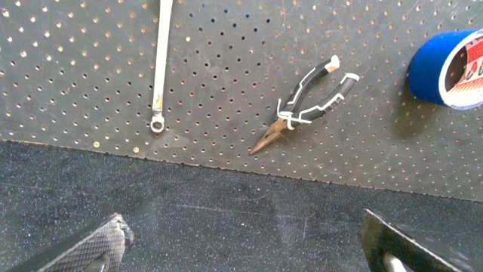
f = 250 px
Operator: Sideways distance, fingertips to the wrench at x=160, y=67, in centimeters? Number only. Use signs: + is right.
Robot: -10.6
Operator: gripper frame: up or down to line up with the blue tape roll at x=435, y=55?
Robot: up
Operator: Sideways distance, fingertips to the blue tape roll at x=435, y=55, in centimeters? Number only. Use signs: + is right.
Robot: 22.3
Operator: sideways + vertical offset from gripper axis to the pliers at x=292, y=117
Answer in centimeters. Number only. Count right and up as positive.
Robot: (5.8, -4.6)
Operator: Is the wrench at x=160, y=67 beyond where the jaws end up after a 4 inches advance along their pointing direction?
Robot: yes
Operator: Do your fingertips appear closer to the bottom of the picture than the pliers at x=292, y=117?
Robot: yes
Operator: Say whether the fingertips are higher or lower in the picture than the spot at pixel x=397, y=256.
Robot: higher
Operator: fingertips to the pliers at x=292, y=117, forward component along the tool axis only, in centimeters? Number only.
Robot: 23.0
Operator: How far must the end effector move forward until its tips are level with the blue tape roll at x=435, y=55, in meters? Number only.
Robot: 0.249
